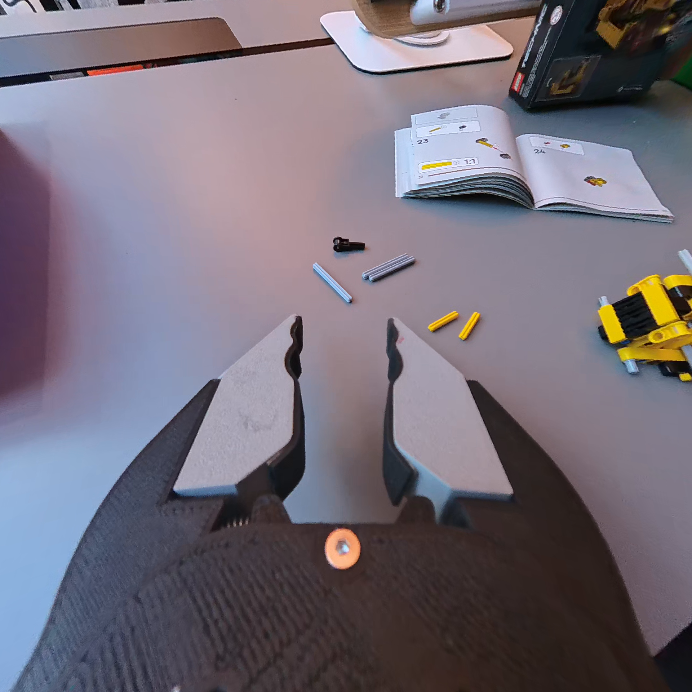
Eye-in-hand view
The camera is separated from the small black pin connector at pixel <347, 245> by 21.4cm.
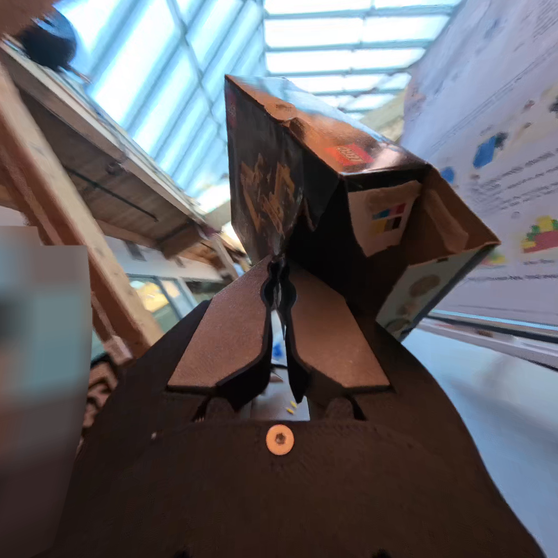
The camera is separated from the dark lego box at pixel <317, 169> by 8.6cm.
